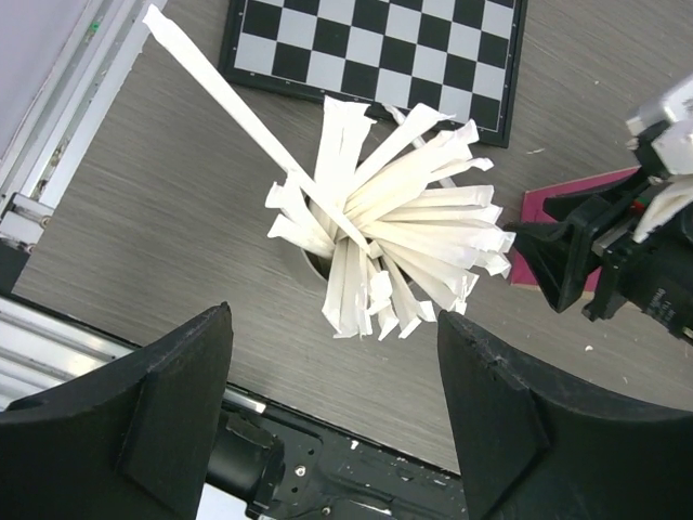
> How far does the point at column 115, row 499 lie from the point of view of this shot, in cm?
The distance between the lens and the point at column 115, row 499 is 7.2 centimeters.
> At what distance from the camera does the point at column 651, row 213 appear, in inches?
The camera is separated from the point at column 651, row 213 by 9.4 inches.
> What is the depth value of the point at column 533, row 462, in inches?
Relative to the camera, the point at column 533, row 462 sits at a depth of 3.0 inches.
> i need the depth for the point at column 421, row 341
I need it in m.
Along the camera's viewing axis, the point at column 421, row 341 is 0.511 meters out.
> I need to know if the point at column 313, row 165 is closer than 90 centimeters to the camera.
yep
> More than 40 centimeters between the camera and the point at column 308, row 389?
yep
